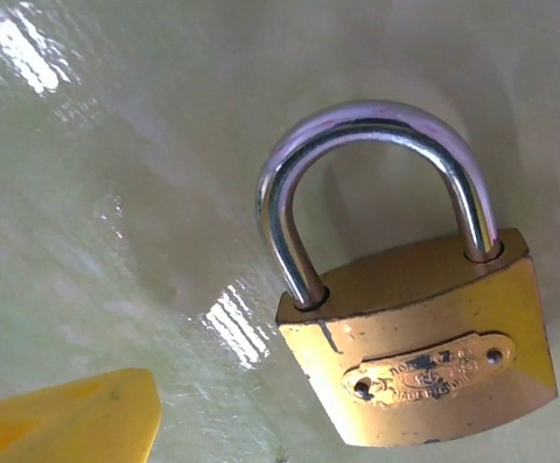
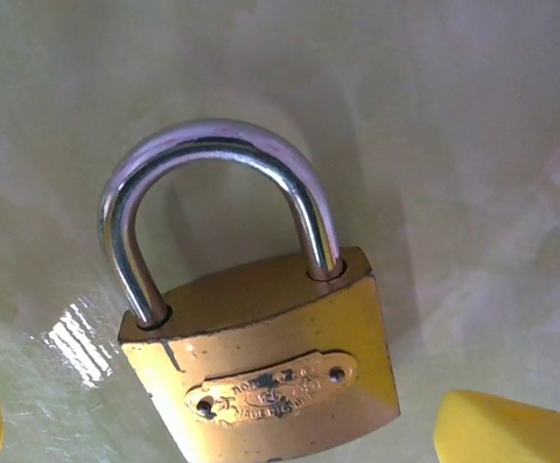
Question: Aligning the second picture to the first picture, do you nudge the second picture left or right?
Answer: right

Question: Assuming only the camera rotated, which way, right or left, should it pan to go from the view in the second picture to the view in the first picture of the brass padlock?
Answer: left

